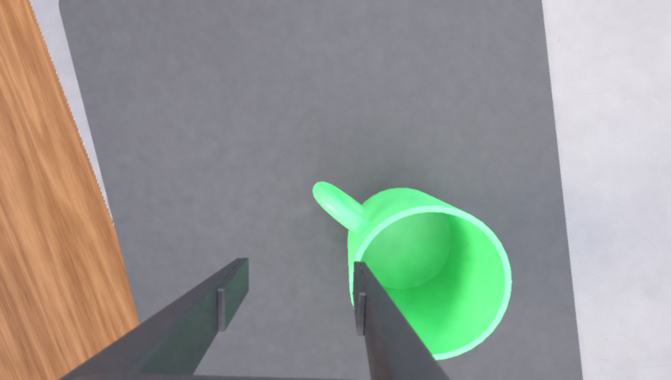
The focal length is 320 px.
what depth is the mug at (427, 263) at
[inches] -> About 9.7 in
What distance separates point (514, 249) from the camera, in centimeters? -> About 24.8 cm
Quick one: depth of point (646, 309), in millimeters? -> About 252 mm
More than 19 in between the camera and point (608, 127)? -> No
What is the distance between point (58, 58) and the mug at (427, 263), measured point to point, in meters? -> About 0.317 m
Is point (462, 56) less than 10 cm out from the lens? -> No
